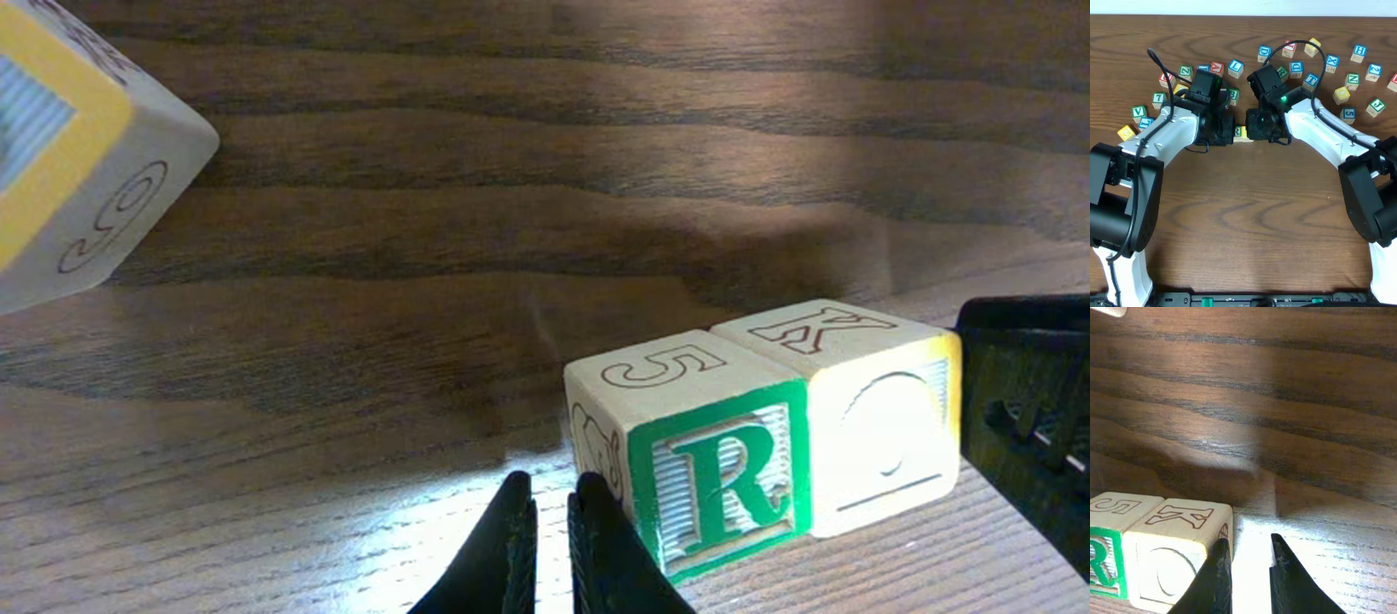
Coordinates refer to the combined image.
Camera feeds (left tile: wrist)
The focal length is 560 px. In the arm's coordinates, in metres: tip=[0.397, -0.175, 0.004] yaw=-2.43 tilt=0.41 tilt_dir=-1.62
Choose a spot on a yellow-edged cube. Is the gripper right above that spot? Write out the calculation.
Yellow-edged cube: at (70, 154)
Spot straight below the gripper: (527, 475)
Offset right in the picture ≈ -0.054 m
Offset up in the picture ≈ 0.054 m
Picture right, in the arm's axes = (cos(yaw), sin(yaw)) = (cos(-2.43), sin(-2.43)) = (-0.757, -0.653)
Picture up, in the arm's axes = (-sin(yaw), cos(yaw)) = (0.653, -0.757)
Move = offset right · picture right + offset up · picture up = -0.054 · (-0.757, -0.653) + 0.054 · (0.653, -0.757) = (0.076, -0.006) m
New position = tip + move = (0.397, -0.175) + (0.076, -0.006) = (0.473, -0.181) m
Distance to move = √(0.076² + (-0.006)²) = 0.076 m
Lined up (within 0.02 m)? 0.076 ≥ 0.02, so no
